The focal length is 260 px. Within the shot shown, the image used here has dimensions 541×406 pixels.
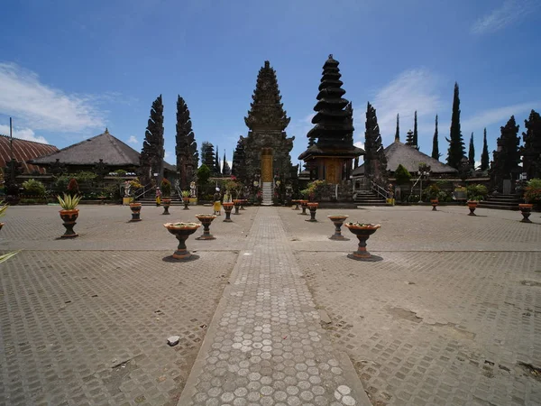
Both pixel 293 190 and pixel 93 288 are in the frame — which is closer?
pixel 93 288

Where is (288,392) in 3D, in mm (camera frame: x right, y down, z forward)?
(147, 1506, 2072)

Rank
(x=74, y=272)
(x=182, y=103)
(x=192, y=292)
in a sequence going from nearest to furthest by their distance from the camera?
(x=192, y=292), (x=74, y=272), (x=182, y=103)

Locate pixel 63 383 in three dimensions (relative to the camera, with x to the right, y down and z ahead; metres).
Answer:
(-1.76, 1.54, 2.22)

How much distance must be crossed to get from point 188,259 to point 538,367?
5888 millimetres

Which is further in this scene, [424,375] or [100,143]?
[100,143]

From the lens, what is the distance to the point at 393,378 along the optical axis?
229cm

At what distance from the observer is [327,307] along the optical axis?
371cm

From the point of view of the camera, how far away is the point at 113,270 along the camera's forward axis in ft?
17.8

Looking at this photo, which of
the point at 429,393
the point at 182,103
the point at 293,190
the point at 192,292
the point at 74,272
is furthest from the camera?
the point at 182,103

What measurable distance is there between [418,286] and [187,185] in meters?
32.9

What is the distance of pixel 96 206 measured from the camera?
25156 millimetres

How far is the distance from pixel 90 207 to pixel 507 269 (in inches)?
1116

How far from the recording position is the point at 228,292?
412cm

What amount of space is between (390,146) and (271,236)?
4123 centimetres

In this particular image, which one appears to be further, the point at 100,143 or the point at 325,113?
the point at 100,143

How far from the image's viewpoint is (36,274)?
16.8 feet

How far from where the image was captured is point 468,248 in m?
7.57

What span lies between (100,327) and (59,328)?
1.54ft

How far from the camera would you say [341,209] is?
895 inches

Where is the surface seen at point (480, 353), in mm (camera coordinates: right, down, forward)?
(2132, 1527, 2656)

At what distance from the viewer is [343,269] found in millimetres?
5531

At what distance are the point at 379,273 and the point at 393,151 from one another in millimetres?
41369
